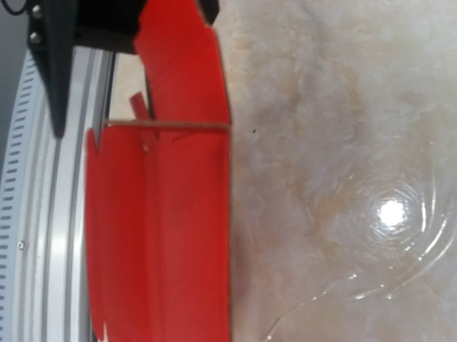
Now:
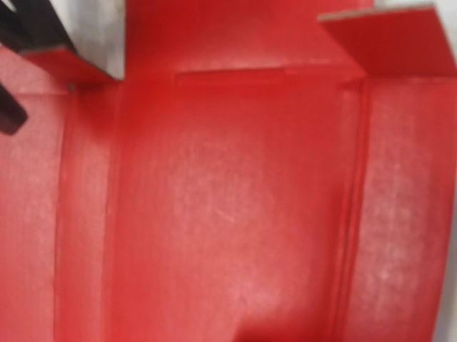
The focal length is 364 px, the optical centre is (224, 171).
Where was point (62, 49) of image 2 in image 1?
moved
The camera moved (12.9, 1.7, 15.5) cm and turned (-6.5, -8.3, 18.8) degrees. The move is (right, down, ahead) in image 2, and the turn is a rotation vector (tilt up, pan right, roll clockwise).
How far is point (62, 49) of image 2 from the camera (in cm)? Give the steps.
Match in image 1: it moved, so can't triangulate
Estimated depth ~ 9.8 cm
